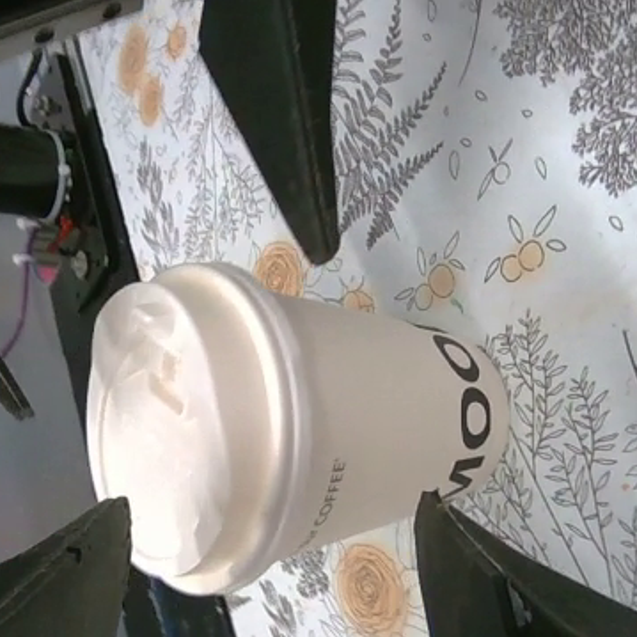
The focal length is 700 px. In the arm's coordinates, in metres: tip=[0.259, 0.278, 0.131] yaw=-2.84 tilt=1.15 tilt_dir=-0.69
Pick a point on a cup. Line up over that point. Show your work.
Cup: pixel (268, 426)
Where the gripper would land: (556, 483)
Offset right in the image ≈ -0.007 m
Offset up in the image ≈ 0.019 m
Image right, in the arm's axes = (cos(yaw), sin(yaw)) = (cos(-2.84), sin(-2.84)) = (-0.955, -0.297)
Image up, in the arm's axes = (-sin(yaw), cos(yaw)) = (0.297, -0.955)
Move = offset right * image right + offset up * image up = -0.007 * (-0.955, -0.297) + 0.019 * (0.297, -0.955) = (0.012, -0.016) m
New position = tip + move = (0.259, 0.278) + (0.012, -0.016) = (0.271, 0.262) m
Length of the move = sqrt(0.012^2 + (-0.016)^2) = 0.02000 m
Lined up before moving (within 0.02 m)? 0.02000 >= 0.02, so no
